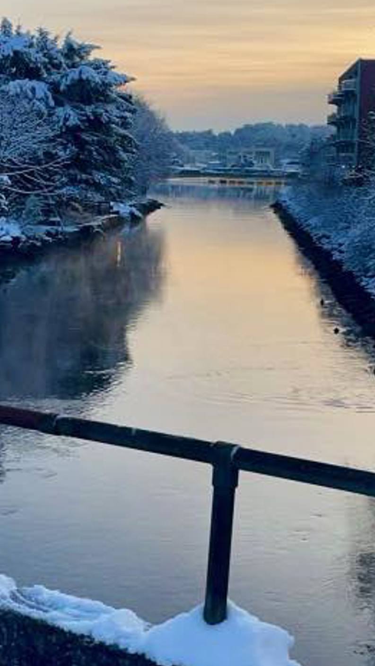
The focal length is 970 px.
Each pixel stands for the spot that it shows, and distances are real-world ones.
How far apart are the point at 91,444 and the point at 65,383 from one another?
4.33 m

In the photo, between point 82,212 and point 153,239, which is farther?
point 82,212

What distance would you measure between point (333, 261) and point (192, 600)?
38098mm

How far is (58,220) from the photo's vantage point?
58.9 metres

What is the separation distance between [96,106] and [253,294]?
92.6ft

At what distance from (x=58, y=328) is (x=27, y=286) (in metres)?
9.44

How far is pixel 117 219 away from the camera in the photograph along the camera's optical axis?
76.0m

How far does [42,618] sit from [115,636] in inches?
13.2

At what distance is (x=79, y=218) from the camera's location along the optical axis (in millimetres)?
68413

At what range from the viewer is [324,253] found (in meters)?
51.1

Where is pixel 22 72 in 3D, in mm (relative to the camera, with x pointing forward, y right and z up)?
(58746, -10180, 16070)

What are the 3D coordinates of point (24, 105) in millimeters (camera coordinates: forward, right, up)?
(55707, -9528, 13336)

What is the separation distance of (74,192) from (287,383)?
41650 mm

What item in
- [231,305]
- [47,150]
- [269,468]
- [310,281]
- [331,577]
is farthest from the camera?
[47,150]

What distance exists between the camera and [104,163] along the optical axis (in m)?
60.5

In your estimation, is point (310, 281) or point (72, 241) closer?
point (310, 281)

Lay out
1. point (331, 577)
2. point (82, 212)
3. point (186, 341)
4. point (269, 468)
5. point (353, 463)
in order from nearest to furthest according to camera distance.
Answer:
point (269, 468) < point (331, 577) < point (353, 463) < point (186, 341) < point (82, 212)

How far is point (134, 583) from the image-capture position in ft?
31.5

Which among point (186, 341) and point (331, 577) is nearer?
point (331, 577)

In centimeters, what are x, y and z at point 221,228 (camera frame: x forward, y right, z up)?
(7163, 248, 780)

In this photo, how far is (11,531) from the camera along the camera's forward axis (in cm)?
1081

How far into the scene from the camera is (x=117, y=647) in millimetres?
3819

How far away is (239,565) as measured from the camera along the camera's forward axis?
1045cm
